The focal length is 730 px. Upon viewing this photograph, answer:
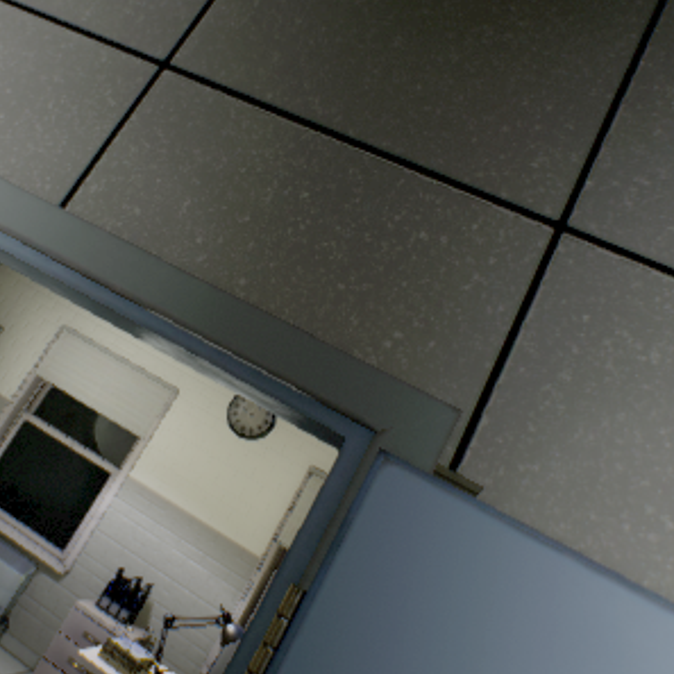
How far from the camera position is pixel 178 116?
1515 mm

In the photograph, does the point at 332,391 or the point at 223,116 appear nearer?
the point at 332,391

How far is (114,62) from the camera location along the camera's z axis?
1.57 m

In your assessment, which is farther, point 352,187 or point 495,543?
point 352,187

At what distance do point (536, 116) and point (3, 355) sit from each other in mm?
6365

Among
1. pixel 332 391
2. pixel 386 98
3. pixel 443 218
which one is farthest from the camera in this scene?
pixel 386 98

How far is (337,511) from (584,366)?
0.50 m

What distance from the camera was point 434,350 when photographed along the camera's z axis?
52.4 inches

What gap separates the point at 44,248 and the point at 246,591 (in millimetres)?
5068

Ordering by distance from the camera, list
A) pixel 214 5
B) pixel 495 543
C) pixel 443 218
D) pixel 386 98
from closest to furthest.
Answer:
pixel 495 543, pixel 443 218, pixel 386 98, pixel 214 5

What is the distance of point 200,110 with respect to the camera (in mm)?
1517

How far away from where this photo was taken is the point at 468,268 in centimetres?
138

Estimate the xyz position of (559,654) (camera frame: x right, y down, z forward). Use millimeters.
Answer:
(292, 418, 1056)

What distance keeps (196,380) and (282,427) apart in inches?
35.4

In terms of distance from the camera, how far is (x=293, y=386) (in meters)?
1.29

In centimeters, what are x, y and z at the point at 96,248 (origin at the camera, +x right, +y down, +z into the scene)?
(-48, -18, 139)

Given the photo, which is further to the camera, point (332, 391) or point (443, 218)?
point (443, 218)

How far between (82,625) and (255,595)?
1.34 m

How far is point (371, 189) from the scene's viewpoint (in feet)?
4.71

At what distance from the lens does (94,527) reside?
6.17m

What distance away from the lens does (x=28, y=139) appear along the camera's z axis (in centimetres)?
152

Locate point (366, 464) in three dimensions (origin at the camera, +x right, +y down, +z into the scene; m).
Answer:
(0.04, 0.20, 1.24)

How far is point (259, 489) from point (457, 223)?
16.8ft
